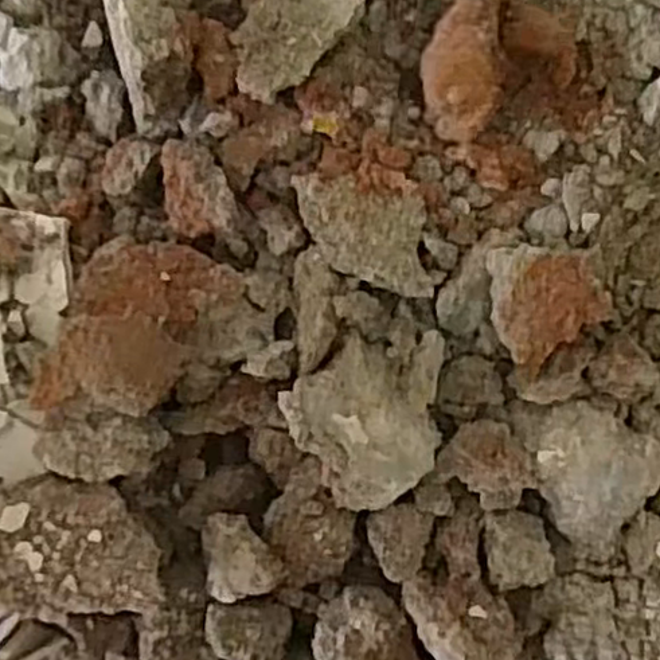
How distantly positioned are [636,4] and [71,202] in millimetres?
363

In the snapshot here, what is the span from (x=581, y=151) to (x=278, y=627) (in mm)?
340

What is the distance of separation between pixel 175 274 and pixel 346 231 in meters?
0.099

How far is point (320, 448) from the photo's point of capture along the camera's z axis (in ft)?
1.564

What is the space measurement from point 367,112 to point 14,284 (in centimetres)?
22.9

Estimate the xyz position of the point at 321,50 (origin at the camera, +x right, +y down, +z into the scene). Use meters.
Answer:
(-0.004, -0.164, 0.539)

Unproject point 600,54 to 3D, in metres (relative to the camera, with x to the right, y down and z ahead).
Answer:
(0.171, -0.175, 0.563)

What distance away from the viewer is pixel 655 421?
1.889 feet

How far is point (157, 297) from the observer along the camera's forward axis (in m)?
0.527

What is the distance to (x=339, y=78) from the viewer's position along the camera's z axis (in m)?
0.547

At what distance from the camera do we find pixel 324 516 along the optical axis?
53.0cm

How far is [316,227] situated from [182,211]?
7.8 centimetres

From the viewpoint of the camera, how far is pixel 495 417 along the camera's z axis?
1.837 feet

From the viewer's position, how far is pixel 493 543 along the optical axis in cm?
55.3

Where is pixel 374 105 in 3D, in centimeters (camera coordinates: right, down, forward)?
(2.7, -13.4, 54.4)

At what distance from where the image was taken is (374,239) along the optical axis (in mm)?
532

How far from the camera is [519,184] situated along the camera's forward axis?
555 millimetres

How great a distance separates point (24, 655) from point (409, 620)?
0.706ft
